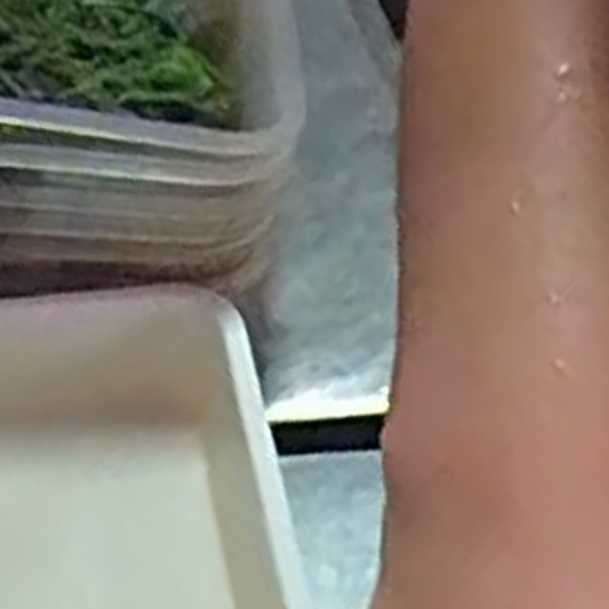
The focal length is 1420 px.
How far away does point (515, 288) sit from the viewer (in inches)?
11.73

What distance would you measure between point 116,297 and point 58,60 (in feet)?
0.337

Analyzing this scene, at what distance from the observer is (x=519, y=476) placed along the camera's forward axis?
10.72 inches

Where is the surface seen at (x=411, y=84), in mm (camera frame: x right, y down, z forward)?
(27, -55, 355)

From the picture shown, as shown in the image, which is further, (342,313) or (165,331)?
(342,313)

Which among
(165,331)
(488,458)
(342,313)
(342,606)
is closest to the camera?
(488,458)

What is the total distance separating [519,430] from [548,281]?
1.34 inches

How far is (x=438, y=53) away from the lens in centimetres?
34.9

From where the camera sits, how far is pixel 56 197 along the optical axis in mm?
553

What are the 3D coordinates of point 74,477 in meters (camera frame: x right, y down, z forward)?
(-0.091, 0.068, 0.569)

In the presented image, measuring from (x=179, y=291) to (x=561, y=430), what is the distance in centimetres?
32.4

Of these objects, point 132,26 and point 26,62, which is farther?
point 132,26

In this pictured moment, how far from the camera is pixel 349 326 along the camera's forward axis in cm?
65.1

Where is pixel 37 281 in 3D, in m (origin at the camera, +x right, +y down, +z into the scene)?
(-0.108, -0.009, 0.573)

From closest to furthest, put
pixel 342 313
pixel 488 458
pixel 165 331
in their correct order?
pixel 488 458 < pixel 165 331 < pixel 342 313

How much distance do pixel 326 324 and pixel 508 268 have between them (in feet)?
1.174

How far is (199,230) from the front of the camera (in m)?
0.571

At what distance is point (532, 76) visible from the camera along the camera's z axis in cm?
32.6

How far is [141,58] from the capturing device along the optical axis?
2.028 feet

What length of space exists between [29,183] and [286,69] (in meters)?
0.129

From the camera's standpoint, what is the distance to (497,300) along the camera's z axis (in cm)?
30.0

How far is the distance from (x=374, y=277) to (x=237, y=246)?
4.82 inches

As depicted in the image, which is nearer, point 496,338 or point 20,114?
point 496,338
